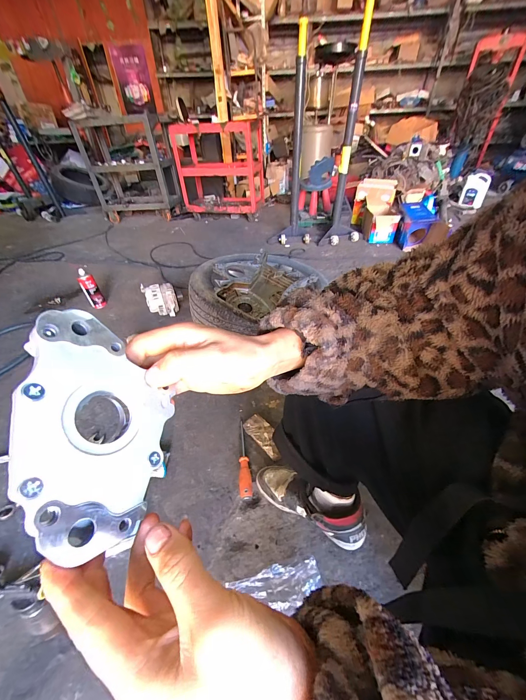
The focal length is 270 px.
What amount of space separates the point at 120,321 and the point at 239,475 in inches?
39.08

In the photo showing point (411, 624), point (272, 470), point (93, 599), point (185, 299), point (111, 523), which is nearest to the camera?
point (93, 599)

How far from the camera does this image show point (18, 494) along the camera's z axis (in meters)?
0.148

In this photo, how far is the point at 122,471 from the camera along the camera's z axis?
0.637ft

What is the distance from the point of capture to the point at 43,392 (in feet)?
0.557

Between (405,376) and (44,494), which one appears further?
(405,376)

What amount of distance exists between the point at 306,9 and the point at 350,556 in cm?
270.7

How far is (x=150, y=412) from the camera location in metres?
0.221

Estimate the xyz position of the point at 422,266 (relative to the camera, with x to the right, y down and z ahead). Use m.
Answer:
(0.175, -0.092, 0.299)

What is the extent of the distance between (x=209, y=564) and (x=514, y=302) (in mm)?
711

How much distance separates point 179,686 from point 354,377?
0.281m

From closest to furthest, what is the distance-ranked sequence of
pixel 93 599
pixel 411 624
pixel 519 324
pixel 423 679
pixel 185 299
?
pixel 423 679
pixel 93 599
pixel 519 324
pixel 411 624
pixel 185 299

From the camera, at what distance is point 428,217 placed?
1.901 meters

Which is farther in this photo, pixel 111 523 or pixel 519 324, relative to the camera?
pixel 519 324

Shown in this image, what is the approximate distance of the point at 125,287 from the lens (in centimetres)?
157.2

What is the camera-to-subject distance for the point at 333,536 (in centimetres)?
59.7

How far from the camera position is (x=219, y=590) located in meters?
0.142

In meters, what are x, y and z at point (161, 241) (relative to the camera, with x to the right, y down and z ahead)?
(-0.912, -0.979, 2.445)

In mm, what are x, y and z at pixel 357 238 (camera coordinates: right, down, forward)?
(791, -931, 2266)

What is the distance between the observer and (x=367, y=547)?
0.621 metres

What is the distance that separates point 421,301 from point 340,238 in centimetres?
225.5

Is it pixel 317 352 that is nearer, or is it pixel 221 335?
pixel 221 335
